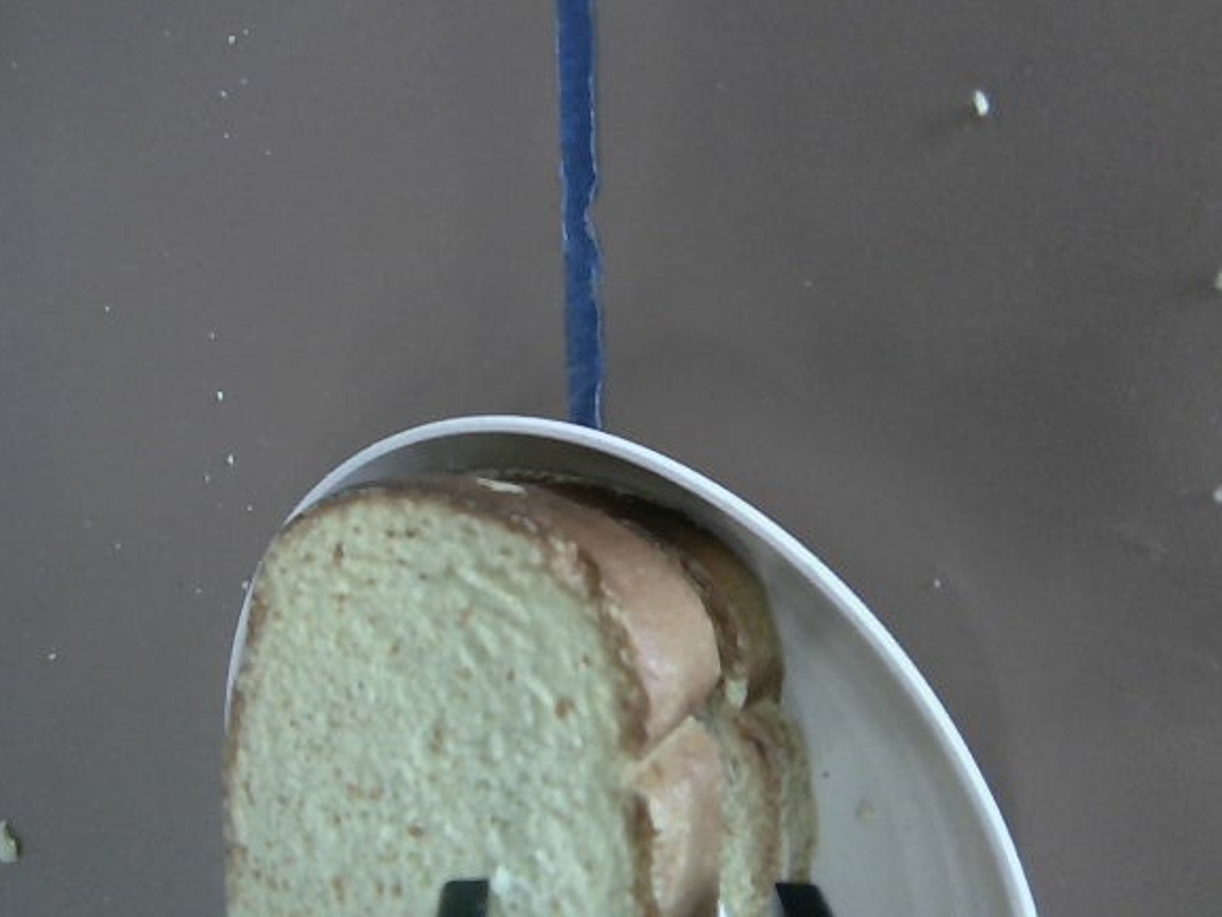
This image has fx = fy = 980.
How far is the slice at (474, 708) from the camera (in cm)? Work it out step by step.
Actual size: about 6.9 cm
Edge pixels: (474, 481), (474, 875)
Apparent size = 875 - 481 = 394 px
Depth = focal length * actual size / apparent size = 980 * 6.9 / 394 = 17.2 cm
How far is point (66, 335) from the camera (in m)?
0.340
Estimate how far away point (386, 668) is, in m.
0.186
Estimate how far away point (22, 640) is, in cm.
38.2
